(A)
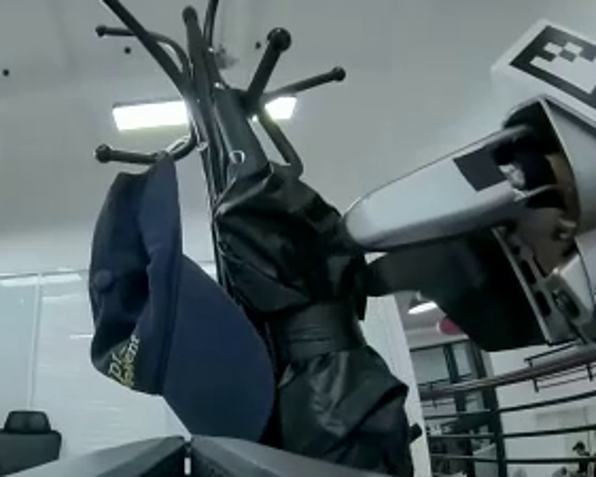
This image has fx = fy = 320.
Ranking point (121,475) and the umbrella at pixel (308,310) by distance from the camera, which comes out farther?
The umbrella at pixel (308,310)
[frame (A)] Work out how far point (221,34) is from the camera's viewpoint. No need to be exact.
251 centimetres
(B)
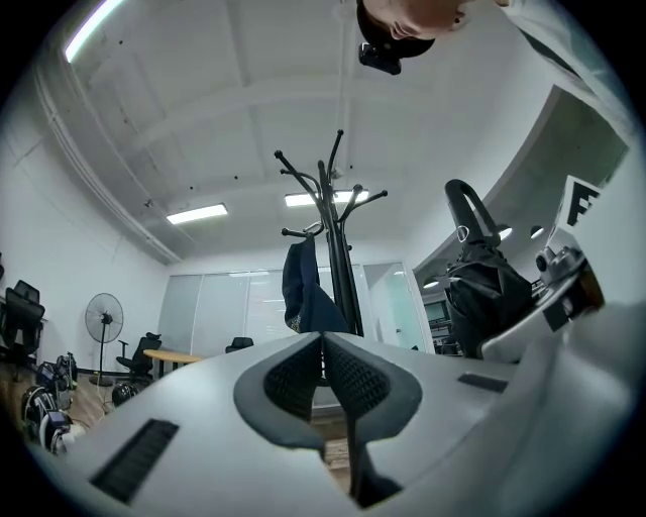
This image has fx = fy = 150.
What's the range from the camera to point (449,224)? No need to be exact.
233 centimetres
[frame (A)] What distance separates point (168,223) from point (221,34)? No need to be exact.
290 centimetres
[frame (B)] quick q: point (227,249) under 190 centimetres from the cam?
No
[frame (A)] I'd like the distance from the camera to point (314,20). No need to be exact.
267 centimetres
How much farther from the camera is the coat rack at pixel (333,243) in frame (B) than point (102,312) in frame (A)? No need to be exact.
17 centimetres
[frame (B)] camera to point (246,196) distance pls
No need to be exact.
277 centimetres
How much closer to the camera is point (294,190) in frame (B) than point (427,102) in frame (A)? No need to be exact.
48 centimetres
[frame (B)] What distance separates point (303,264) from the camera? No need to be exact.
32 centimetres
